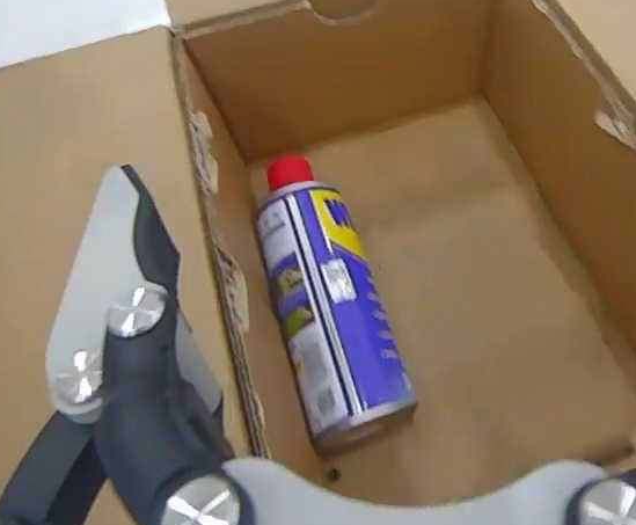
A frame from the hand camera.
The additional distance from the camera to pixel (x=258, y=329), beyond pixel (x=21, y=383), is 4.4 centimetres.
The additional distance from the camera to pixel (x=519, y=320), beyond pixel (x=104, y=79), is 6.3 centimetres.
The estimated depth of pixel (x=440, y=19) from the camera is 37.5 centimetres.
